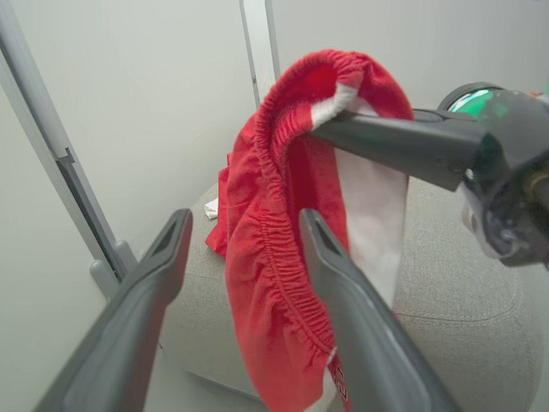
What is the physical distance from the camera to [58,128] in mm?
536

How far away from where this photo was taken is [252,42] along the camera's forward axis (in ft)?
4.045

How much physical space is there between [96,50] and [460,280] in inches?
31.90

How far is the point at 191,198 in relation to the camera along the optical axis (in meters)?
0.979

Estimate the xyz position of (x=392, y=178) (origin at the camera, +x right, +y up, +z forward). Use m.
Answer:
(0.051, 0.012, 0.125)

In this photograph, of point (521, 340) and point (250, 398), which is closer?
point (521, 340)

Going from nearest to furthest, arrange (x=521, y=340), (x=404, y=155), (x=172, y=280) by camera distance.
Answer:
(x=172, y=280) → (x=404, y=155) → (x=521, y=340)

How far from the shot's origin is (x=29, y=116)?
0.485 meters

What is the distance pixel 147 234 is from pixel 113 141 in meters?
0.279

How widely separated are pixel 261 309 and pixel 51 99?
642 millimetres

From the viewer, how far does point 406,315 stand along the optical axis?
0.309 m

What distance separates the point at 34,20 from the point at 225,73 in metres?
0.750

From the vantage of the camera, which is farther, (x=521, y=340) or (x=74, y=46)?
(x=74, y=46)

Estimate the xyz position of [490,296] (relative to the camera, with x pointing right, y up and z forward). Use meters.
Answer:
(0.228, -0.096, 0.306)

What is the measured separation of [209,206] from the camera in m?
0.503

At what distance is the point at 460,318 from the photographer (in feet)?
0.974

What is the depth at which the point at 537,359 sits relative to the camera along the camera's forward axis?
29.9cm

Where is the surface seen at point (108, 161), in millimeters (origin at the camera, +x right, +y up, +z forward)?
(-409, 110, 656)

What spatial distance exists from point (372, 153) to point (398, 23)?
3.634ft

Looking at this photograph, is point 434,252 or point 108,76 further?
point 108,76

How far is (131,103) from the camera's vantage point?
27.88 inches

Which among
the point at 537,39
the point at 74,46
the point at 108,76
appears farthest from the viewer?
the point at 537,39

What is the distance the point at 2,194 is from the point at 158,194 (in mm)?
398
